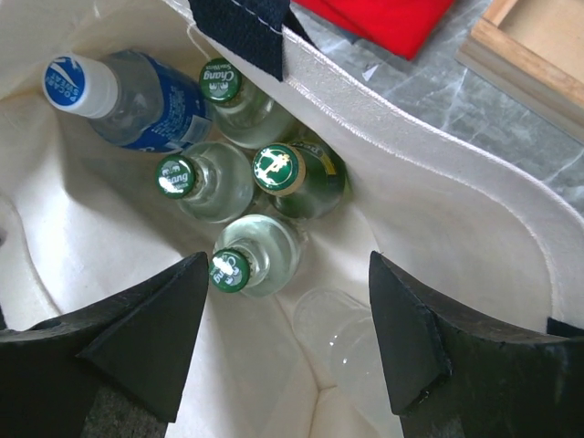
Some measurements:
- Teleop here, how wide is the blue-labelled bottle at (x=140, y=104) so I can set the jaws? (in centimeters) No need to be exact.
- Around 6 cm.
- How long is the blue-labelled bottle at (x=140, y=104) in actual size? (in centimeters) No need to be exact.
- Around 10 cm.
